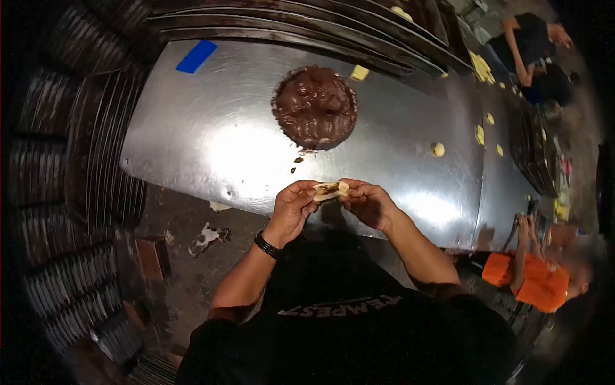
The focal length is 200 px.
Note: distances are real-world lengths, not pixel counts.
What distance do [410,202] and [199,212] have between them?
1.203 m

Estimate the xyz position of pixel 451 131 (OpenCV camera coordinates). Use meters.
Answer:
(0.460, -0.187, 0.506)

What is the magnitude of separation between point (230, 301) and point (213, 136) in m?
0.362

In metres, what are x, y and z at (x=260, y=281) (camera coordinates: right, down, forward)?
(-0.094, 0.170, 0.327)

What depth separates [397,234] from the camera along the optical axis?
0.338 m

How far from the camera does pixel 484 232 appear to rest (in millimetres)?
541

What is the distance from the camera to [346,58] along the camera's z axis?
17.64 inches

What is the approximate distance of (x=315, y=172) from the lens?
1.483ft

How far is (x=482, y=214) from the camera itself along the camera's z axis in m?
0.538

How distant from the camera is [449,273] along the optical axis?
283 mm

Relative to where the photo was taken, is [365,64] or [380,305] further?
[365,64]

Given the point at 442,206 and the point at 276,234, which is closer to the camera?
the point at 276,234

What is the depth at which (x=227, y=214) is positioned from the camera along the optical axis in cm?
119.5

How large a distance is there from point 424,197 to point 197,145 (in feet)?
2.008

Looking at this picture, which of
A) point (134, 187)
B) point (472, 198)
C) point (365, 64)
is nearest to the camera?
point (365, 64)

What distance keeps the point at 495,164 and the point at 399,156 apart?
557 millimetres

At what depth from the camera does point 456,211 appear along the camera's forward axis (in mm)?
508

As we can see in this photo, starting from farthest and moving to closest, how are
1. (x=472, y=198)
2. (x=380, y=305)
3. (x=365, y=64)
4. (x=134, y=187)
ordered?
(x=134, y=187)
(x=472, y=198)
(x=365, y=64)
(x=380, y=305)

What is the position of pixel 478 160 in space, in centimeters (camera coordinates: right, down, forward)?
(62.3, -10.7, 53.3)

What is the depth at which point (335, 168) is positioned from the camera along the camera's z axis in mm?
458

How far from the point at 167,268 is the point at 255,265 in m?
1.279

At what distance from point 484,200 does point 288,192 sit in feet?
2.420

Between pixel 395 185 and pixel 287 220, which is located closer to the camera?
pixel 287 220
